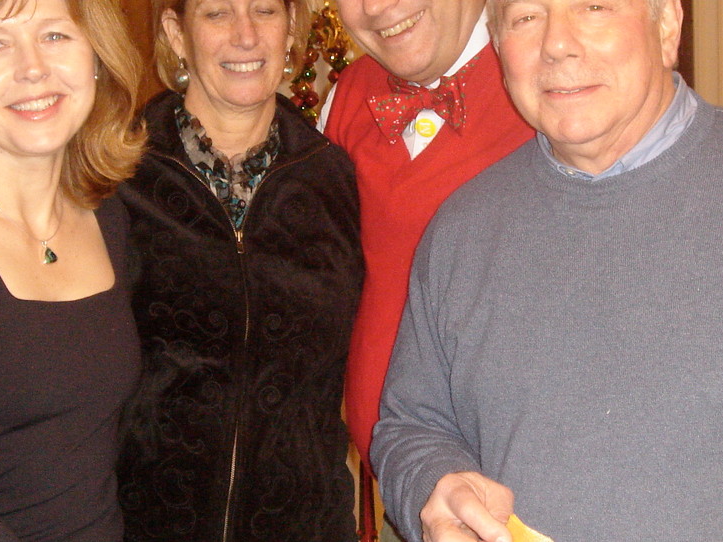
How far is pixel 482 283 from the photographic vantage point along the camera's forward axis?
4.57 feet

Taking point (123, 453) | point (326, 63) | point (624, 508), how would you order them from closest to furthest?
point (624, 508) < point (123, 453) < point (326, 63)

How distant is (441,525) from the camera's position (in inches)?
47.6

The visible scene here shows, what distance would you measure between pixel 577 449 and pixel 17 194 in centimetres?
77

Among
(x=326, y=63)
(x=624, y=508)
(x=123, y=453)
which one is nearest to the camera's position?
(x=624, y=508)

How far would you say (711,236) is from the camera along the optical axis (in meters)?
1.27

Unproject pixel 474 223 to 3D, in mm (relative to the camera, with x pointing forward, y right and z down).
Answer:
(1443, 150, -63)

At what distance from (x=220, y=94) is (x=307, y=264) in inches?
11.5

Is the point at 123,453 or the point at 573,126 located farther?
the point at 123,453

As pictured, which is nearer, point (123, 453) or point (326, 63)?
point (123, 453)

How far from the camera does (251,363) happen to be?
61.4 inches

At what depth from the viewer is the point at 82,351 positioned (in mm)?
1355

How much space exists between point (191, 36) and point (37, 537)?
0.78 m

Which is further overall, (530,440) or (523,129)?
(523,129)

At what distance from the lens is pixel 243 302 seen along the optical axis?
5.11ft

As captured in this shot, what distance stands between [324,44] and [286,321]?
126cm

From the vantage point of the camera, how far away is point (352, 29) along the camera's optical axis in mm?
1807

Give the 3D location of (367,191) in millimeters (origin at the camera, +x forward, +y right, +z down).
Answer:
(1784, 10, -131)

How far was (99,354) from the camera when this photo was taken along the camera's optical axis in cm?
138

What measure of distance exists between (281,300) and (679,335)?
0.59 m

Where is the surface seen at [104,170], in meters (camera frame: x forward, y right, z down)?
(1.53, -0.36, -0.14)

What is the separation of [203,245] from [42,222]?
9.5 inches

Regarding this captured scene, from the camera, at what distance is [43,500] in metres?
1.31
